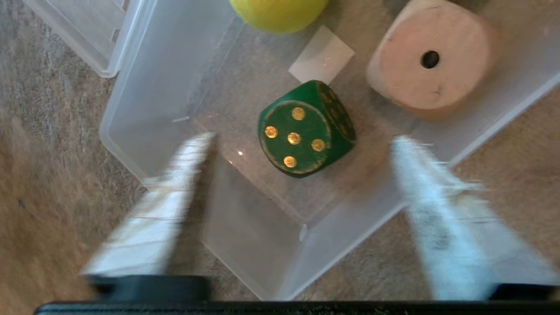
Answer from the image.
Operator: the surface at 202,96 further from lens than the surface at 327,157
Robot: Yep.
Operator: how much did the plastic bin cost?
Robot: I can't tell its price from a photo.
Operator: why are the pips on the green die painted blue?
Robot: They're gold, not blue.
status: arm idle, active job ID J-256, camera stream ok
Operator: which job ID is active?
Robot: The active job ID is J-256.
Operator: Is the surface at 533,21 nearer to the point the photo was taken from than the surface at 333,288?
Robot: Yep.
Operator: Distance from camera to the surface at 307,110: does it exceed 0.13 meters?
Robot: Yep.
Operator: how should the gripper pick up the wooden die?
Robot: Close gently on two opposite flat faces, since the rounded corners could slip.
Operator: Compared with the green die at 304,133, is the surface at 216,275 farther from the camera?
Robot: Yep.
